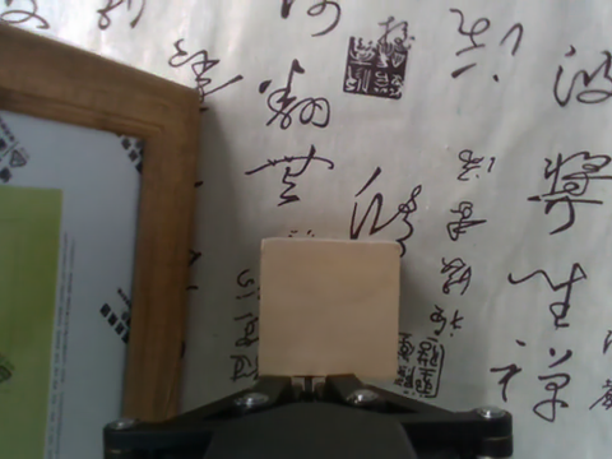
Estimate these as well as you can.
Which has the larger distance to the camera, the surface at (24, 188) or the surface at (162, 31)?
surface at (162, 31)
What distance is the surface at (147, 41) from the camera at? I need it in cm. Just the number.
31.4
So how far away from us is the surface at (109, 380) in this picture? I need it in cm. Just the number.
28.0
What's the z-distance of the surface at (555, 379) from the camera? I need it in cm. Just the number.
30.8
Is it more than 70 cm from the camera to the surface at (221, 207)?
No.
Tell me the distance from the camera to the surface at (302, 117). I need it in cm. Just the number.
31.2
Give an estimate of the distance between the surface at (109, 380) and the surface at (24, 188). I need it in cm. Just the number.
10.3
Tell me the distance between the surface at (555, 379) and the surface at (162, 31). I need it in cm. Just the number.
28.3
